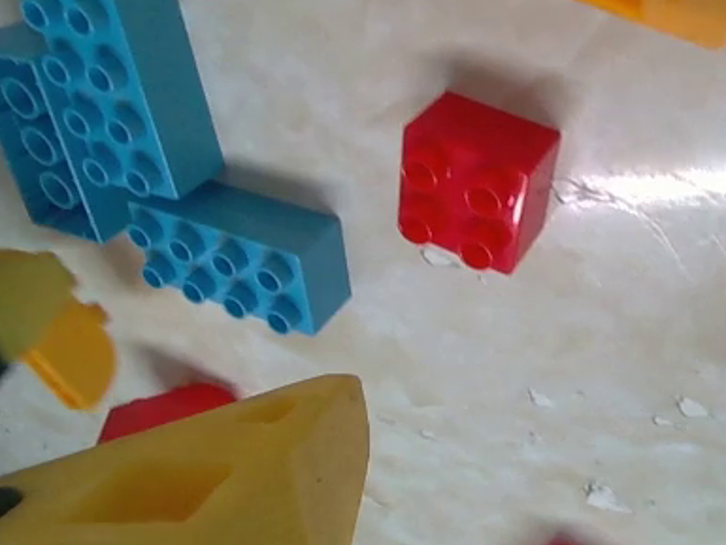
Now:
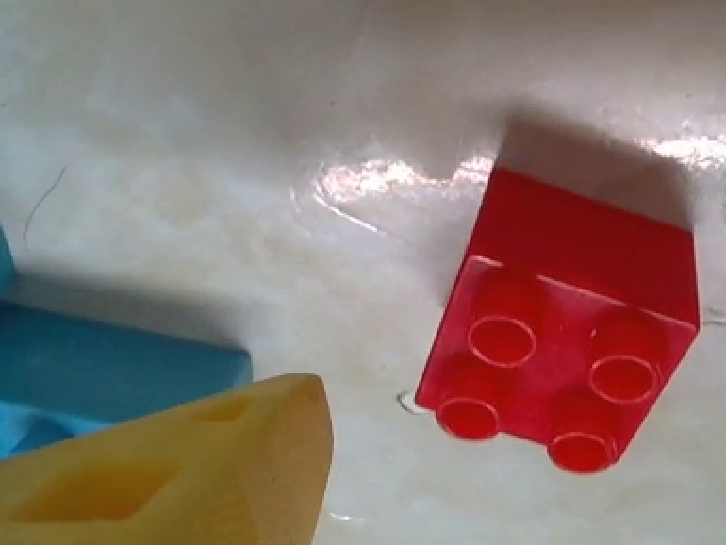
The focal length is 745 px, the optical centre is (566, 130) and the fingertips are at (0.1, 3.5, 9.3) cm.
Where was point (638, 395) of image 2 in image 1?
[494, 212]
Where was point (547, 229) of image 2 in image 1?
[462, 121]
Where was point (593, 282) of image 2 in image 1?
[474, 147]
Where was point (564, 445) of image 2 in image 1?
[466, 251]
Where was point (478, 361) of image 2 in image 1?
[411, 189]
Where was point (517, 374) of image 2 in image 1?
[439, 204]
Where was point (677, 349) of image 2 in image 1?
[514, 186]
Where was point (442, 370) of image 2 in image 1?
[402, 202]
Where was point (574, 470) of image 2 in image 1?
[474, 267]
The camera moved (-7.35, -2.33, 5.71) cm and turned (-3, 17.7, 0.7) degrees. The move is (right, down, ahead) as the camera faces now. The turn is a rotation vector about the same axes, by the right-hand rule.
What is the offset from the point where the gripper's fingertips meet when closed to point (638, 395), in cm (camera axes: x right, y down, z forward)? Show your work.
Same point in image 1: (494, 212)
Lens distortion: small
Corrected for the turn = (494, 212) rotated by (3, -17.7, -0.7) degrees = (248, 180)
Parallax in x = 248 − 638 = -390 px
Pixels from centre = 248 − 566 = -318 px
Depth = (focal length × move right − pixels from centre × move ahead) ÷ parallax = (745 × (-7.35) − (-318) × 5.71) ÷ (-390) = (-5475.75 − (-1815.78)) ÷ (-390) = -3659.97 ÷ (-390) = 9.4 cm
Right of the camera = (x − centre x) × depth ÷ focal length = (638 − 566) × 9.4 ÷ 745 = 0.9 cm
Down from the camera = (y − centre y) × depth ÷ focal length = (395 − 130) × 9.4 ÷ 745 = 3.3 cm
From the fingertips = (right, down, depth) − fingertips = (0.9, 3.3, 9.4) − (0.1, 3.5, 9.3) = (0.8, -0.2, 0.1) cm
Between the fingers? yes
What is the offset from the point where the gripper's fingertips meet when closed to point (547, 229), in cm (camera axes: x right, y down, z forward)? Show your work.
Same point in image 1: (462, 121)
Lens distortion: small
Corrected for the turn = (462, 121) rotated by (3, -17.7, -0.7) degrees = (207, 82)
Parallax in x = 207 − 547 = -340 px
Pixels from centre = 207 − 566 = -359 px
Depth = (focal length × move right − pixels from centre × move ahead) ÷ parallax = (745 × (-7.35) − (-359) × 5.71) ÷ (-340) = (-5475.75 − (-2049.89)) ÷ (-340) = -3425.86 ÷ (-340) = 10.1 cm
Right of the camera = (x − centre x) × depth ÷ focal length = (547 − 566) × 10.1 ÷ 745 = -0.3 cm
Down from the camera = (y − centre y) × depth ÷ focal length = (229 − 130) × 10.1 ÷ 745 = 1.3 cm
From the fingertips = (right, down, depth) − fingertips = (-0.3, 1.3, 10.1) − (0.1, 3.5, 9.3) = (-0.4, -2.2, 0.8) cm
Between the fingers? no
